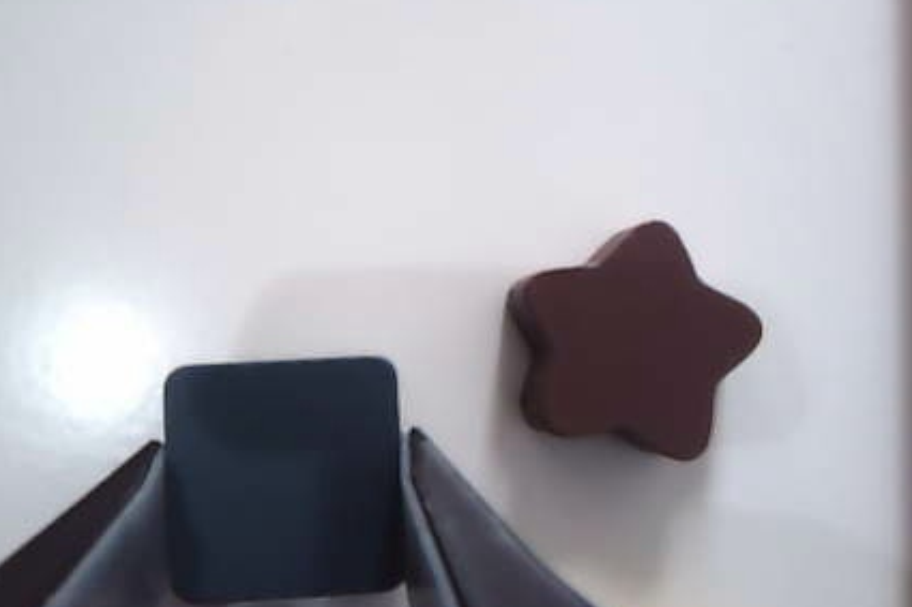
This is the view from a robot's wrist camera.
will need to grip the star at (634, 339), how wide is it
3.2 cm

Say how far the cube at (284, 475) is from the worktop at (290, 58).
6.2 cm

